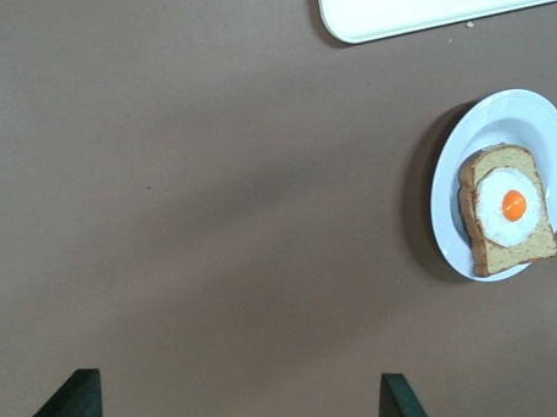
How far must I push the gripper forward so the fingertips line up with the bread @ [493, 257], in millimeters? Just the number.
364

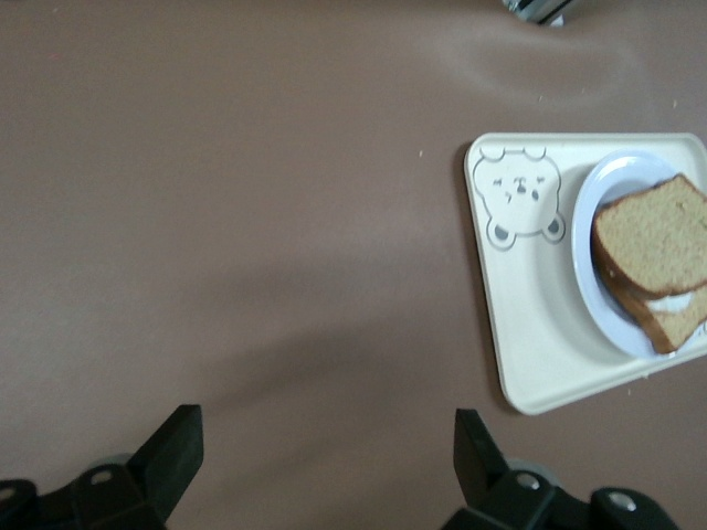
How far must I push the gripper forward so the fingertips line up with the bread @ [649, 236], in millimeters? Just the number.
264

